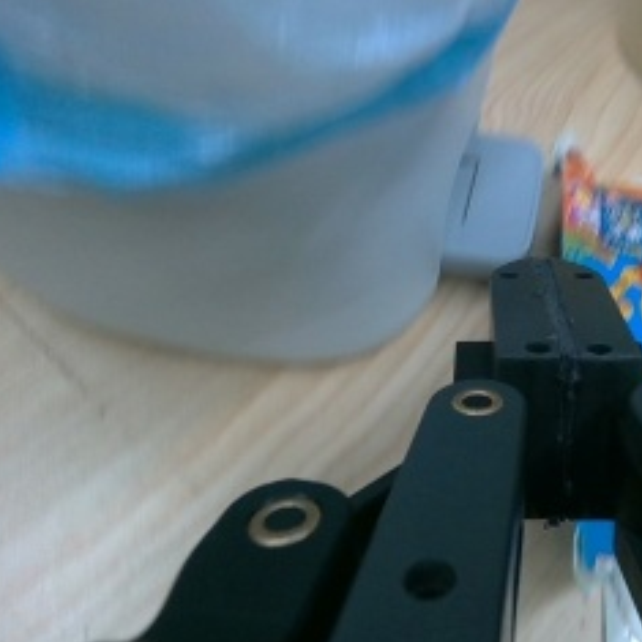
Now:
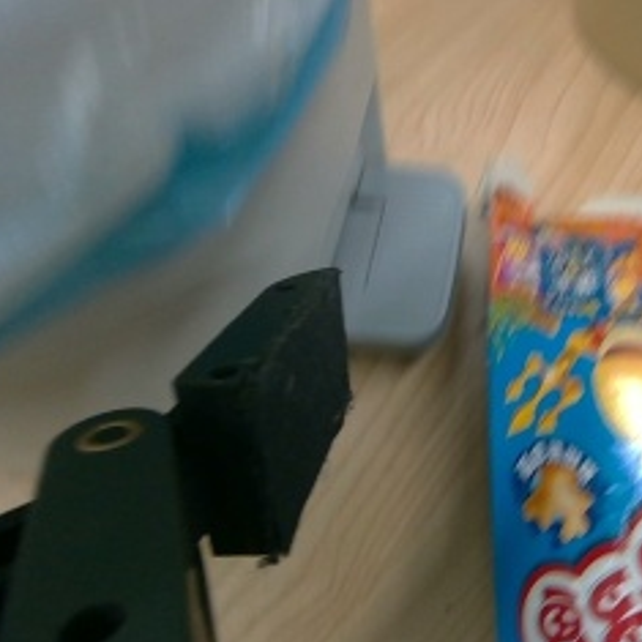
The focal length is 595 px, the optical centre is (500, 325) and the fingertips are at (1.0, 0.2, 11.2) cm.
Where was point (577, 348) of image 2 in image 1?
[629, 279]
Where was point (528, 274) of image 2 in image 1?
[591, 219]
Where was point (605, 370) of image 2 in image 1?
out of view
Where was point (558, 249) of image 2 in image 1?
[614, 205]
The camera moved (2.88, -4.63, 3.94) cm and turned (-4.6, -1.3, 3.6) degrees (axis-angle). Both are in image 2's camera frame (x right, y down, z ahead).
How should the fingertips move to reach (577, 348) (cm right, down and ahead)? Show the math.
Same point in image 1: (629, 279)
Lens distortion: small
With the camera's turn undone = (629, 279) rotated by (4.6, 1.3, -3.6) degrees = (640, 222)
Shift in y = 222 - 348 = -126 px
Pixels from centre = 222 - 325 = -103 px
Depth = (focal length × move down - pixels from centre × move ahead) / shift = (595 × (-4.63) - (-103) × 3.94) / (-126) = (-2754.85 - (-405.82)) / (-126) = -2349.03 / (-126) = 18.6 cm
Right of the camera = (x - centre x) × depth / focal length = (577 - 500) × 18.6 / 595 = 2.4 cm
Down from the camera = (y - centre y) × depth / focal length = (348 - 325) × 18.6 / 595 = 0.7 cm
Offset = (right, down, depth) - fingertips = (2.4, 0.7, 18.6) - (1.0, 0.2, 11.2) = (1.4, 0.5, 7.4) cm
Between the fingers? no
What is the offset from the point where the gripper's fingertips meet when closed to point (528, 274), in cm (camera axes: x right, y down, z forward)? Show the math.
Same point in image 1: (591, 219)
Lens distortion: small
With the camera's turn undone = (591, 219) rotated by (4.6, 1.3, -3.6) degrees = (598, 162)
Shift in y = 162 - 274 = -112 px
Pixels from centre = 162 - 325 = -163 px
Depth = (focal length × move down - pixels from centre × move ahead) / shift = (595 × (-4.63) - (-163) × 3.94) / (-112) = (-2754.85 - (-642.22)) / (-112) = -2112.63 / (-112) = 18.9 cm
Right of the camera = (x - centre x) × depth / focal length = (528 - 500) × 18.9 / 595 = 0.9 cm
Down from the camera = (y - centre y) × depth / focal length = (274 - 325) × 18.9 / 595 = -1.6 cm
Offset = (right, down, depth) - fingertips = (0.9, -1.6, 18.9) - (1.0, 0.2, 11.2) = (-0.1, -1.8, 7.7) cm
Between the fingers? no
